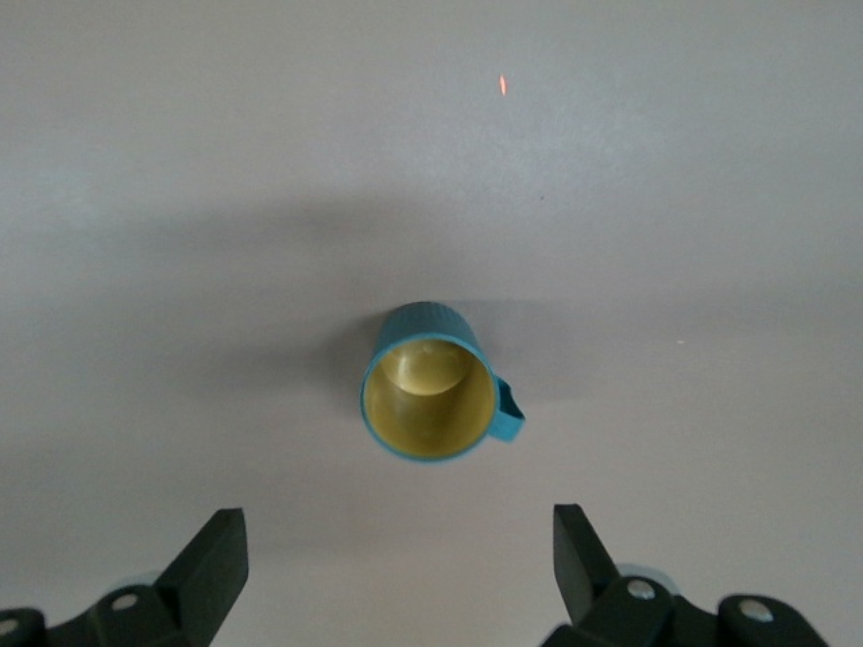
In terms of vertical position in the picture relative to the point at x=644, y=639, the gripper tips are further up.
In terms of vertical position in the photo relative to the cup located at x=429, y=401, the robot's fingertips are further down.
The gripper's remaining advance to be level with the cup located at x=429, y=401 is 0.24 m.
